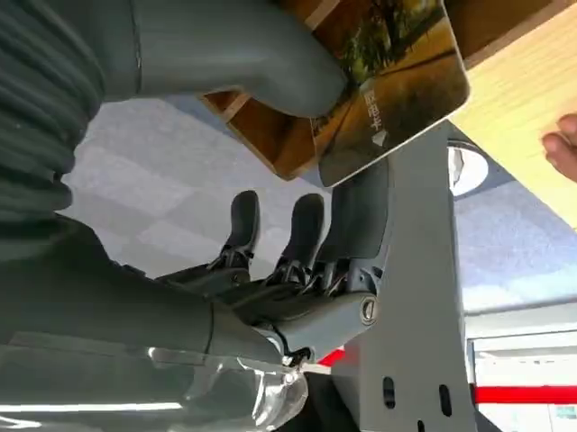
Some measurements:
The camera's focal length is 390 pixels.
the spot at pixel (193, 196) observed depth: 1978 millimetres
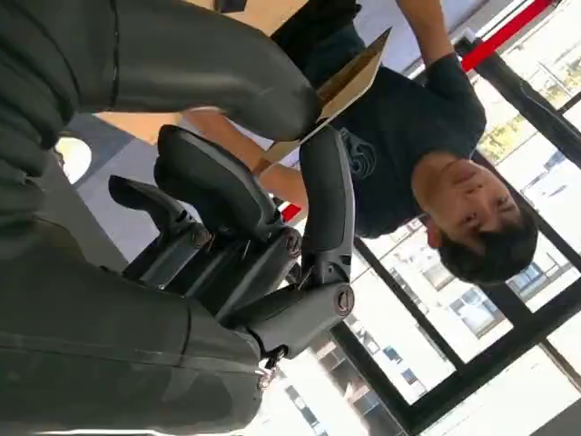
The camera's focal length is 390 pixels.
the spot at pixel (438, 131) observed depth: 789 millimetres
